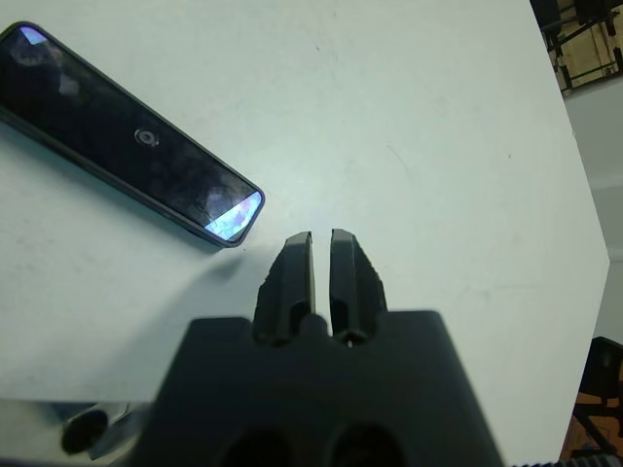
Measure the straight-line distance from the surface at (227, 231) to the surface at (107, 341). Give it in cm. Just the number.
5.6
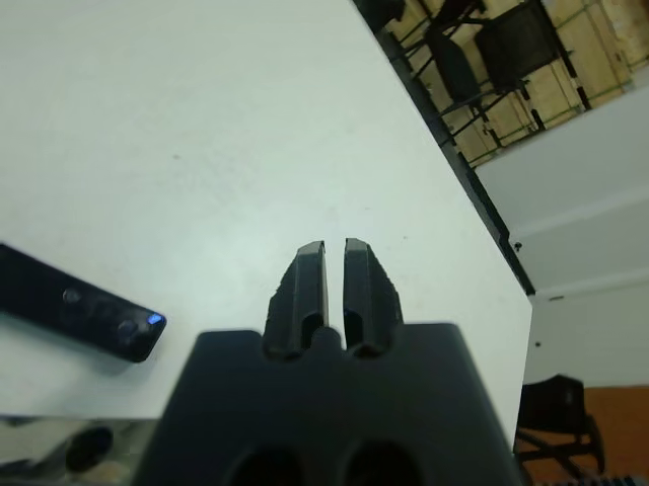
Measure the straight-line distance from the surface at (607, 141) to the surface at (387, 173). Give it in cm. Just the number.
226.0
